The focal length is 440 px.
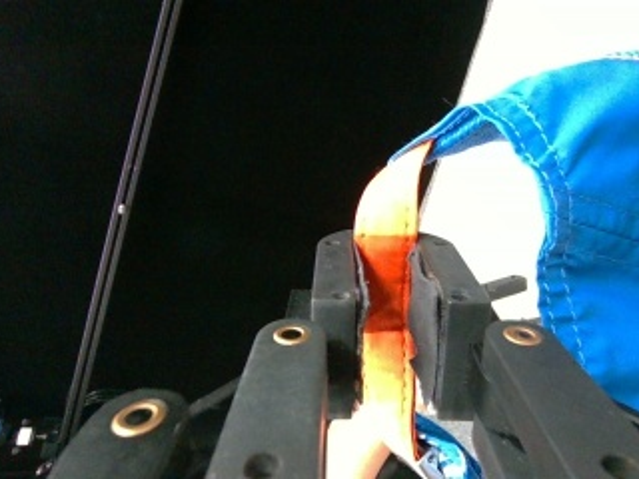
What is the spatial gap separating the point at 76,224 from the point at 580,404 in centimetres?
119.8

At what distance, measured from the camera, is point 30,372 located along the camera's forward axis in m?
1.151

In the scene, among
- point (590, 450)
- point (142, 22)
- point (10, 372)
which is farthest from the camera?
point (10, 372)

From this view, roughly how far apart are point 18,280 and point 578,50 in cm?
122.1

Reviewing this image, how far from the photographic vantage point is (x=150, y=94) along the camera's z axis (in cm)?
104.0

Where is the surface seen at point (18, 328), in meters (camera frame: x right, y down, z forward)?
(-0.742, 0.220, 1.113)

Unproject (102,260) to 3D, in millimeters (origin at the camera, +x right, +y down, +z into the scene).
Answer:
(-530, 51, 1096)

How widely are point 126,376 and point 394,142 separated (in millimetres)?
993

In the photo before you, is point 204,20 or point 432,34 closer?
point 204,20

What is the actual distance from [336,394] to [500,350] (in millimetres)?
30

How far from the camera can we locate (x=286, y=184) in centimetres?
119.4

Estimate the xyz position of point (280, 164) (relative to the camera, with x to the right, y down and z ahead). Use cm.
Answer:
(-10.2, -20.1, 117.4)

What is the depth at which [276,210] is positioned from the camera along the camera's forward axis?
1208 mm

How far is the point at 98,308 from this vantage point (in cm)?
111.9

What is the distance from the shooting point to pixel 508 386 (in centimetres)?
5.9

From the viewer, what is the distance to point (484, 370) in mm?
68

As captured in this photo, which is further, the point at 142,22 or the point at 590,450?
the point at 142,22

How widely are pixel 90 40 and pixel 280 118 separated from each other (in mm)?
452

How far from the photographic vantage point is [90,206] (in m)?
1.075

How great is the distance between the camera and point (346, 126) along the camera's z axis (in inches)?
46.91

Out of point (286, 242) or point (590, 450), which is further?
point (286, 242)

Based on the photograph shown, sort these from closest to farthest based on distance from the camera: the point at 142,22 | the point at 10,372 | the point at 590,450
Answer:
the point at 590,450
the point at 142,22
the point at 10,372
